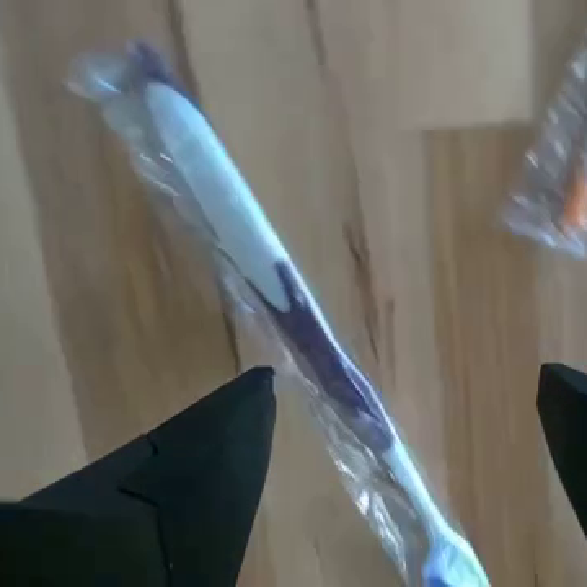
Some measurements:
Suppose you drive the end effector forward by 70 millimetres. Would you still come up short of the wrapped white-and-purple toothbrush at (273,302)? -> No.
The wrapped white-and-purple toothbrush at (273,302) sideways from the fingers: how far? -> Roughly 3.5 centimetres to the left.
